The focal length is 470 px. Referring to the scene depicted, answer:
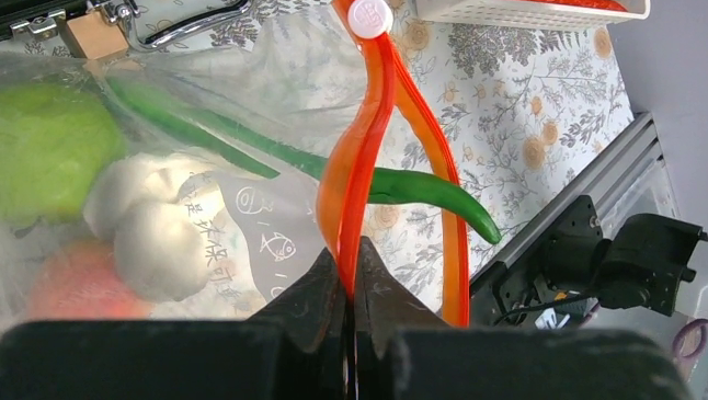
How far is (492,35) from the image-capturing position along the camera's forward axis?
0.501 meters

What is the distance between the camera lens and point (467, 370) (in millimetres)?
32

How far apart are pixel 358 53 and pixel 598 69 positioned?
0.384 meters

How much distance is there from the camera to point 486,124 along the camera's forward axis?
1.626 ft

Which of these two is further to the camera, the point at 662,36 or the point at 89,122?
the point at 662,36

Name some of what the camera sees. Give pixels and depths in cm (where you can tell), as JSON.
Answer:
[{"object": "bag", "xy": [252, 59], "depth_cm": 35.5}, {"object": "zipper", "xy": [364, 127]}]

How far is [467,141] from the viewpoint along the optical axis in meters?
0.480

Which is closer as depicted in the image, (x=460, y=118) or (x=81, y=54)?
(x=81, y=54)

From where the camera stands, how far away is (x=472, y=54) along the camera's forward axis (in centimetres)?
48.4

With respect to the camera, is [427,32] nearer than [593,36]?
Yes

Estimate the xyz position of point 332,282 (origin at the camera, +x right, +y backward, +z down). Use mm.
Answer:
(-5, -103, 18)

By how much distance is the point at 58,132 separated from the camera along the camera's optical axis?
0.244 m

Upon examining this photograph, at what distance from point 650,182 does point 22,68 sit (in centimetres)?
75.4

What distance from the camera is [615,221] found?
631 mm

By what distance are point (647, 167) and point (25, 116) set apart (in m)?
0.741

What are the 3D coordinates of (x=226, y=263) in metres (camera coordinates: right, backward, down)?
(-0.092, -0.343, 0.046)

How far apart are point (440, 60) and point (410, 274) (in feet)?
0.689

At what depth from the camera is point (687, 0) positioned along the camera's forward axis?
1.886ft
